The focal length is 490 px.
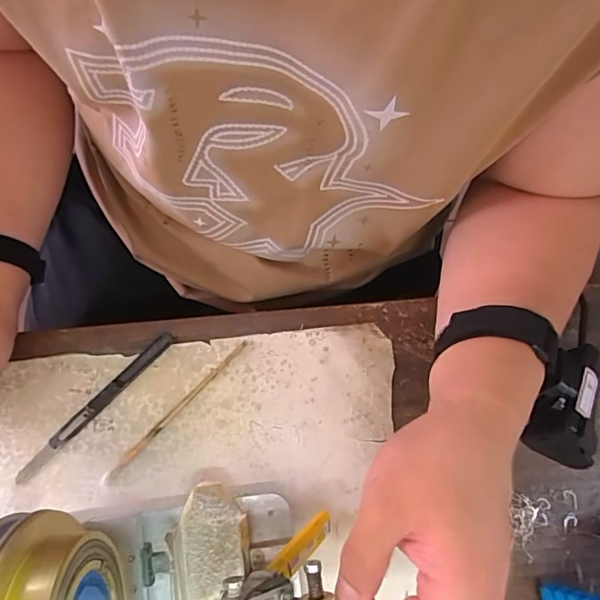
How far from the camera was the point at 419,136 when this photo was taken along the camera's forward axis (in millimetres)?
295

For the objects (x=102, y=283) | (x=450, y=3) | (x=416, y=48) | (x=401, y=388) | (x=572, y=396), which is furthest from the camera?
(x=102, y=283)

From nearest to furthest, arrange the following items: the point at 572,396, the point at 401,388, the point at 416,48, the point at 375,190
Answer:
the point at 416,48, the point at 572,396, the point at 375,190, the point at 401,388

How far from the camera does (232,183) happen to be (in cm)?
36.3

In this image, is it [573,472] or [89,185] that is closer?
[573,472]

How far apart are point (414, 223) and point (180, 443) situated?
0.847 ft

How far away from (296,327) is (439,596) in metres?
0.237

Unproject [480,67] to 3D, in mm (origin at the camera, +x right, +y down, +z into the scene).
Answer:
(87, -111, 246)

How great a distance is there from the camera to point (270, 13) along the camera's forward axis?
246 mm

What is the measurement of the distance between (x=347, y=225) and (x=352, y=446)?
0.589 ft

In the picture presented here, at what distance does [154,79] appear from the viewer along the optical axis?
28.1 cm

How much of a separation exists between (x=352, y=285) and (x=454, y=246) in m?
0.130

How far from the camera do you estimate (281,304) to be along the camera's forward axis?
1.543 ft

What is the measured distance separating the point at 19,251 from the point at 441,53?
0.341 metres

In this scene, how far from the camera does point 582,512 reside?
1.250ft

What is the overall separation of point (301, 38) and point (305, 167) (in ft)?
0.354

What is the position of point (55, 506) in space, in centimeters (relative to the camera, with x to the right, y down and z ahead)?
(-19.3, 16.3, 37.1)

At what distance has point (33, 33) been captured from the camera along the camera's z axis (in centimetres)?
28.8

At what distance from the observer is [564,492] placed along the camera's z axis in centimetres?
38.8

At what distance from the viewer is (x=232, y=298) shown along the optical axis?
0.466m

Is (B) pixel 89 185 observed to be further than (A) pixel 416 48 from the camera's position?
Yes

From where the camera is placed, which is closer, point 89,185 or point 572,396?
point 572,396

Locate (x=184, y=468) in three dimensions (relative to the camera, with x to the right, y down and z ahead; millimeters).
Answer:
(-93, 137, 384)
